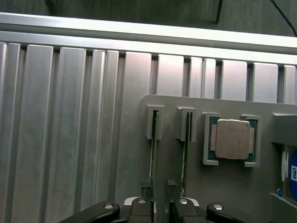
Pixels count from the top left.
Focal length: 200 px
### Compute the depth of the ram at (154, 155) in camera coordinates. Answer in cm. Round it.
21 cm.

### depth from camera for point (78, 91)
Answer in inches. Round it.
9 in.

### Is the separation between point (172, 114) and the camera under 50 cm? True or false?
True.

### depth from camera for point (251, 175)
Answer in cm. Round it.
23 cm.

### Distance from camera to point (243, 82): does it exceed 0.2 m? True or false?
True.

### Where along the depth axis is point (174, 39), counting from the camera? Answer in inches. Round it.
10 in.

